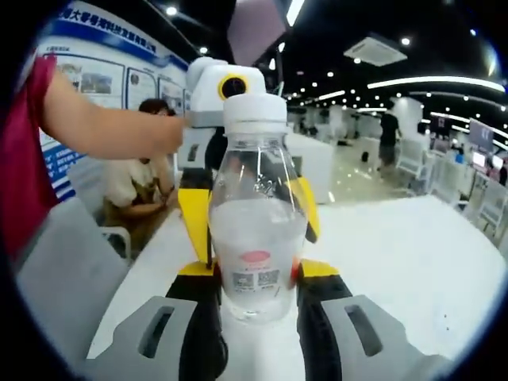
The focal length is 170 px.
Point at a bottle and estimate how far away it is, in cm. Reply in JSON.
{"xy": [258, 204], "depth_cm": 7.1}
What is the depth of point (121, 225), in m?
0.601
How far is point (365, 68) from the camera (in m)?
2.749
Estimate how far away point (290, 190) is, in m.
0.077
